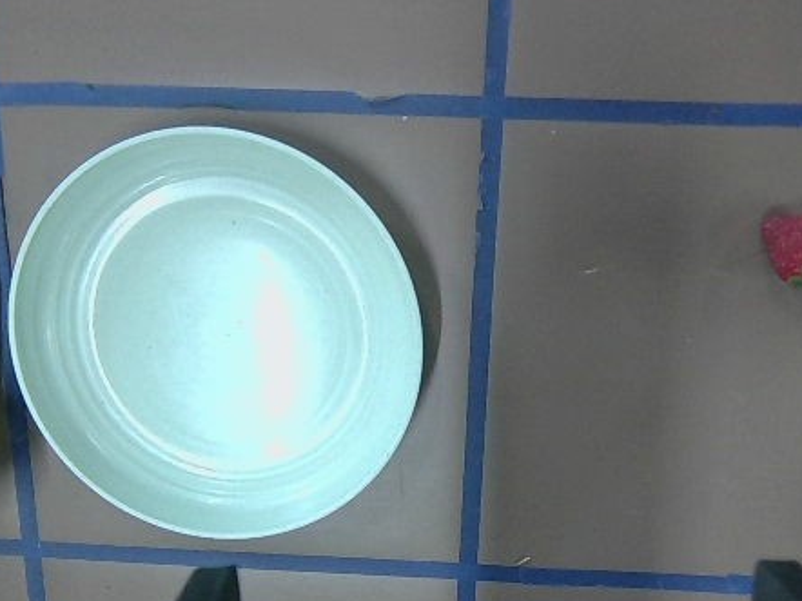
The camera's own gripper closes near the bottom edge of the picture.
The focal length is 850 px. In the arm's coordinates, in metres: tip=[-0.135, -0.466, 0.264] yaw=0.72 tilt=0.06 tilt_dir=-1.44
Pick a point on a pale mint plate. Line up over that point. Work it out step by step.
Pale mint plate: at (215, 336)
Going straight down, the gripper lands at: (487, 318)
Offset right in the image ≈ -0.133 m
Offset up in the image ≈ -0.007 m
Image right, in the arm's axes = (cos(yaw), sin(yaw)) = (cos(0.72), sin(0.72)) = (0.752, 0.659)
Image up, in the arm's axes = (-sin(yaw), cos(yaw)) = (-0.659, 0.752)
Move = offset right · image right + offset up · image up = -0.133 · (0.752, 0.659) + (-0.007) · (-0.659, 0.752) = (-0.095, -0.093) m
Target = tip + move = (-0.135, -0.466) + (-0.095, -0.093) = (-0.230, -0.559) m
Distance to move = √((-0.095)² + (-0.093)²) = 0.133 m
Lined up to begin with (within 0.02 m)? 0.133 ≥ 0.02, so no
